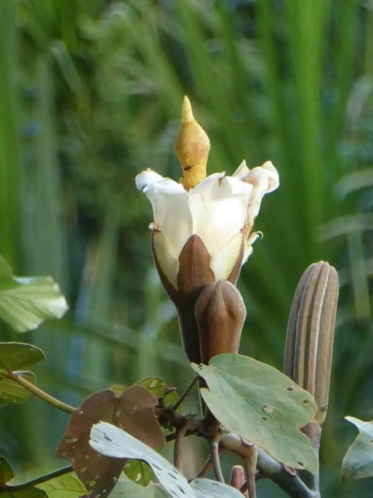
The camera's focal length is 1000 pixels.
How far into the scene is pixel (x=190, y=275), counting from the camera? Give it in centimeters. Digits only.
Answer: 62.0
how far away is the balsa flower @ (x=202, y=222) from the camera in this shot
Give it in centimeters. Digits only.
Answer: 62.1
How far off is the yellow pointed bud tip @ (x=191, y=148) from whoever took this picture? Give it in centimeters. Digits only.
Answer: 64.1
